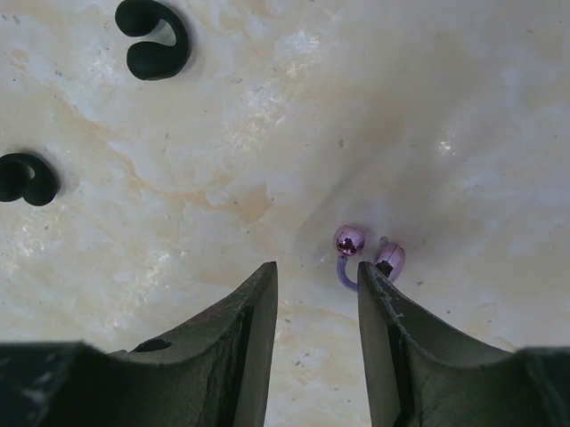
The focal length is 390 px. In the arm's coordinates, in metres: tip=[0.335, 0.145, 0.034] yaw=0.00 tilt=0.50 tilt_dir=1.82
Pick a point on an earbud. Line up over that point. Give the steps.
Earbud: at (20, 177)
Going straight down, the gripper lands at: (324, 247)
Error right in the image ≈ -0.135 m
Error up in the image ≈ 0.026 m
Image right, in the arm's axes = (cos(yaw), sin(yaw)) = (cos(0.00), sin(0.00)) = (1.000, 0.000)
Image up, in the arm's axes = (-sin(yaw), cos(yaw)) = (0.000, 1.000)
Move = error right × image right + error up × image up = -0.135 × (1.000, 0.000) + 0.026 × (0.000, 1.000) = (-0.135, 0.026) m
Goal = tip + move = (0.335, 0.145) + (-0.135, 0.026) = (0.200, 0.171) m
Distance to move = √((-0.135)² + 0.026²) = 0.137 m
Lined up to begin with (within 0.02 m)? 0.137 ≥ 0.02, so no
